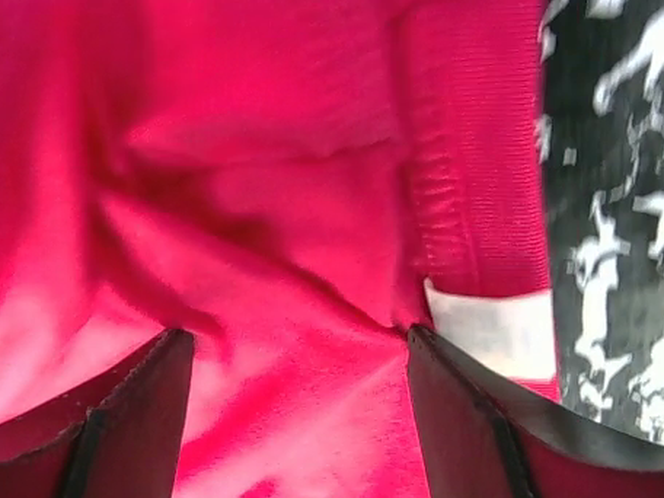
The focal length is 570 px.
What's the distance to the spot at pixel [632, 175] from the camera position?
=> That's 12.2 cm.
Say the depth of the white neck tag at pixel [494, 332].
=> The white neck tag at pixel [494, 332] sits about 13.6 cm away.
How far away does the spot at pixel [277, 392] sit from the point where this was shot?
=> Roughly 15.0 cm from the viewpoint.
